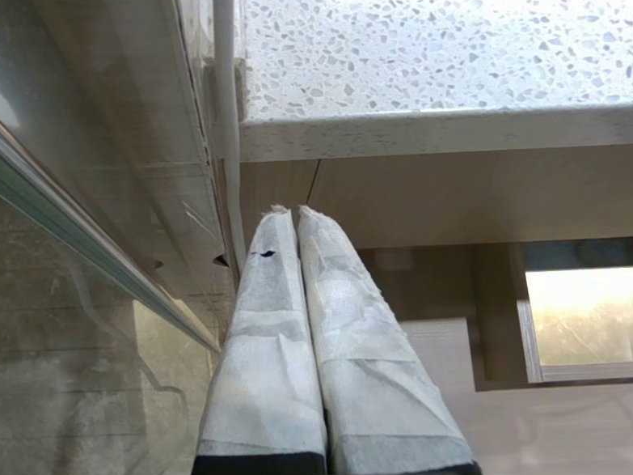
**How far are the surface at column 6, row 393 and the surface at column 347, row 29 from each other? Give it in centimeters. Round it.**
95cm

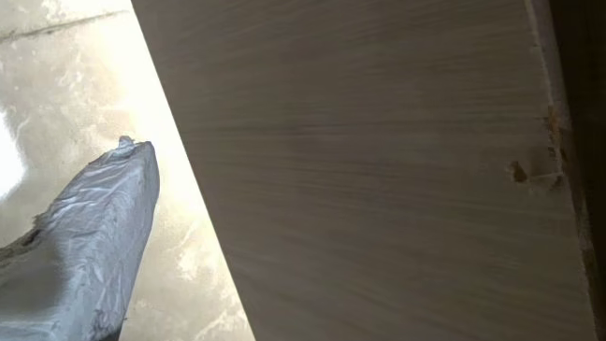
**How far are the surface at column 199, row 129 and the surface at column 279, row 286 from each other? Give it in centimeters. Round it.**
9cm

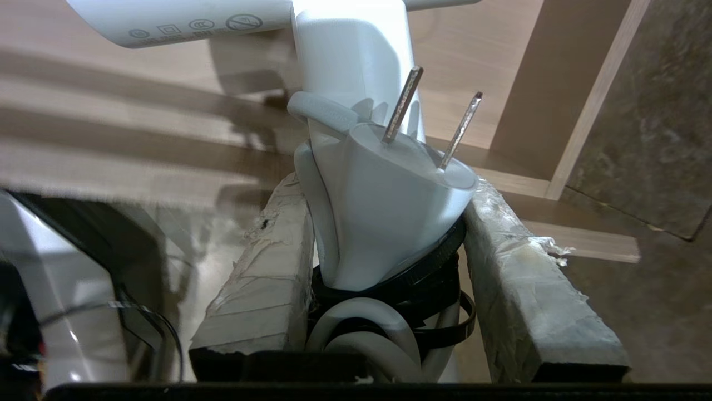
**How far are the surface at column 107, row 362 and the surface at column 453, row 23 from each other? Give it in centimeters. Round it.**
63cm

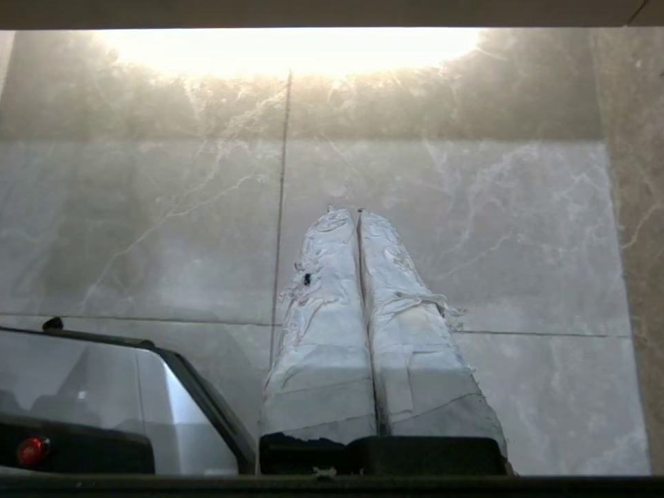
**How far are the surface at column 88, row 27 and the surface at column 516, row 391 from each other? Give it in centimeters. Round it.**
83cm

